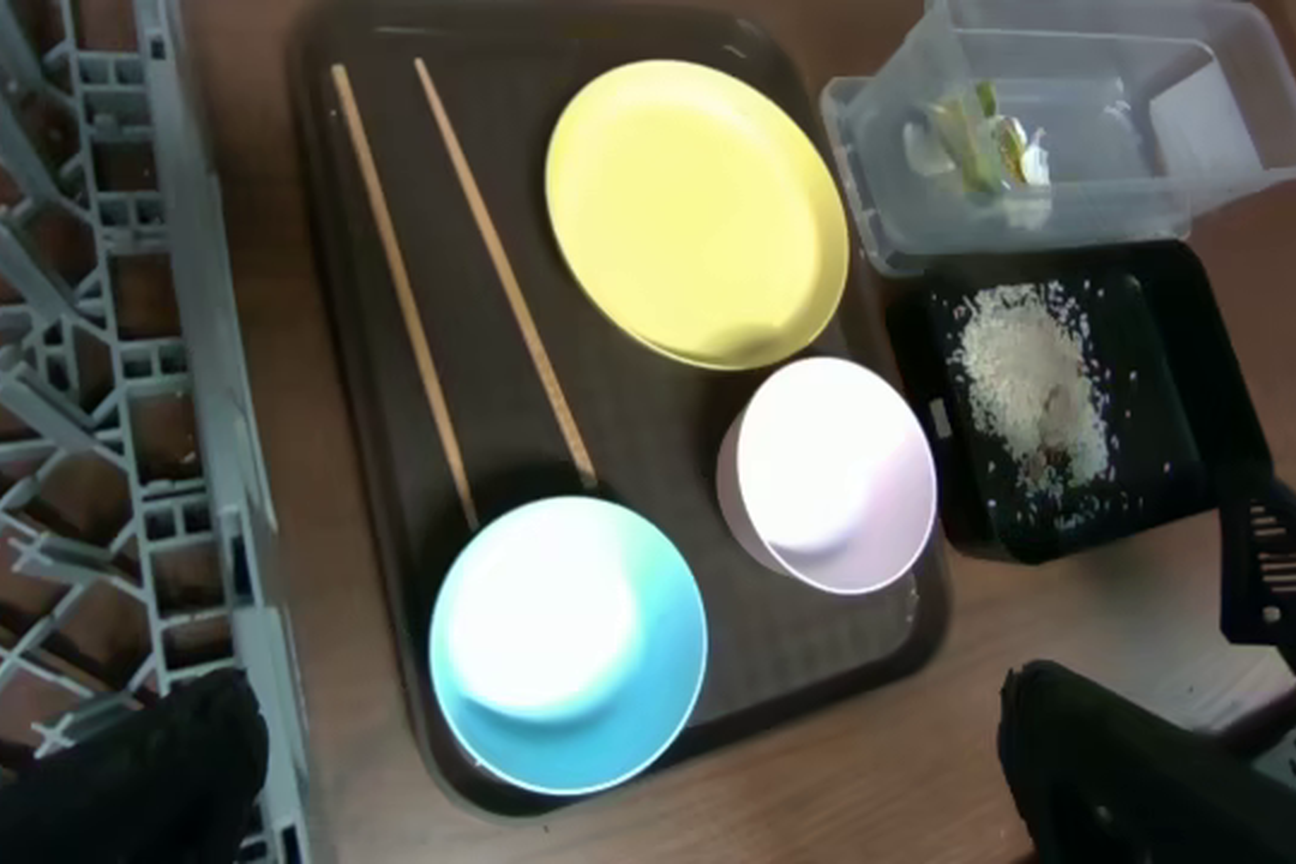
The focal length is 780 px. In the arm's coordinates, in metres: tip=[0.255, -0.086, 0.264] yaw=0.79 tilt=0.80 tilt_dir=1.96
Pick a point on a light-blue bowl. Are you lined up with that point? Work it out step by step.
Light-blue bowl: pixel (565, 622)
Where the gripper would land if it went straight down: (386, 662)
Error right in the picture ≈ 0.079 m
Error up in the picture ≈ 0.018 m
Picture right, in the arm's axes = (cos(yaw), sin(yaw)) = (cos(0.79), sin(0.79)) = (0.704, 0.710)
Picture up, in the arm's axes = (-sin(yaw), cos(yaw)) = (-0.710, 0.704)
Move = error right · picture right + error up · picture up = 0.079 · (0.704, 0.710) + 0.018 · (-0.710, 0.704) = (0.043, 0.069) m
New position = tip + move = (0.255, -0.086) + (0.043, 0.069) = (0.298, -0.017) m
Length of the move = √(0.043² + 0.069²) = 0.081 m
Lined up (within 0.02 m)? 0.081 ≥ 0.02, so no
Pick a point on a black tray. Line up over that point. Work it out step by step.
Black tray: pixel (805, 646)
Where the gripper would land if it went straight down: (386, 662)
Error right in the picture ≈ 0.214 m
Error up in the picture ≈ 0.008 m
Picture right, in the arm's axes = (cos(yaw), sin(yaw)) = (cos(0.79), sin(0.79)) = (0.704, 0.710)
Picture up, in the arm's axes = (-sin(yaw), cos(yaw)) = (-0.710, 0.704)
Move = error right · picture right + error up · picture up = 0.214 · (0.704, 0.710) + 0.008 · (-0.710, 0.704) = (0.145, 0.158) m
New position = tip + move = (0.255, -0.086) + (0.145, 0.158) = (0.400, 0.072) m
Length of the move = √(0.145² + 0.158²) = 0.214 m
Lined up already (within 0.02 m)? 0.214 ≥ 0.02, so no
